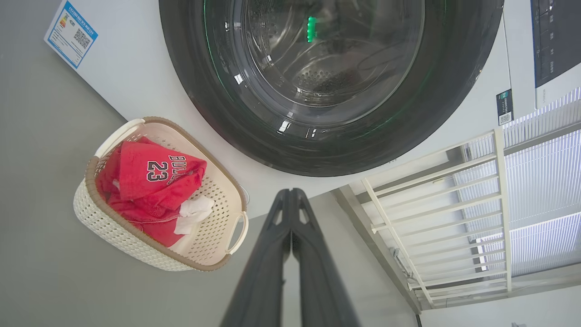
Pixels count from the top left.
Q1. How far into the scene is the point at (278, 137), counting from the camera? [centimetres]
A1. 43.9 centimetres, roughly.

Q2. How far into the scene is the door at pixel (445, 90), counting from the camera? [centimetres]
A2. 33.6 centimetres, roughly.

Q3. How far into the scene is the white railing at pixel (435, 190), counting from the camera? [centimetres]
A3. 154.4 centimetres, roughly.

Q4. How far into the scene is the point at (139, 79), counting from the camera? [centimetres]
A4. 44.6 centimetres, roughly.

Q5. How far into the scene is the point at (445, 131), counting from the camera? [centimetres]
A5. 42.0 centimetres, roughly.

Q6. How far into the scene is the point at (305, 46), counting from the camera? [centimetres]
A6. 40.8 centimetres, roughly.

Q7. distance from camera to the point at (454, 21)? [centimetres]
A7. It's 29.5 centimetres away.

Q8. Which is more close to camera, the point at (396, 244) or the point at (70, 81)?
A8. The closer one is the point at (70, 81).

